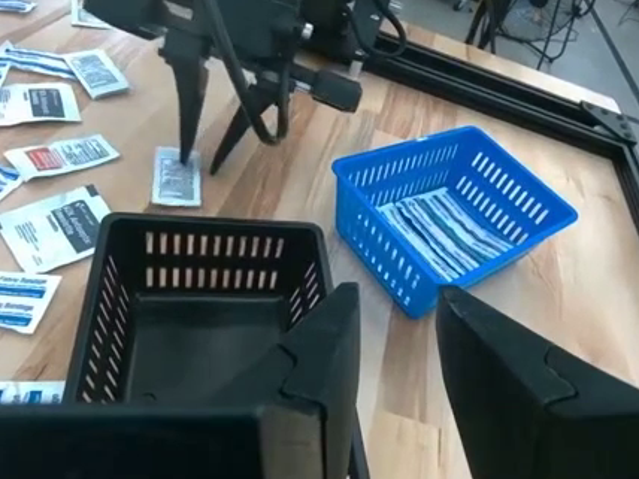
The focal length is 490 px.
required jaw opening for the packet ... 3.2 centimetres
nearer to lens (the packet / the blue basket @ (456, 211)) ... The packet
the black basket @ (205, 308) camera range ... 28.0 centimetres
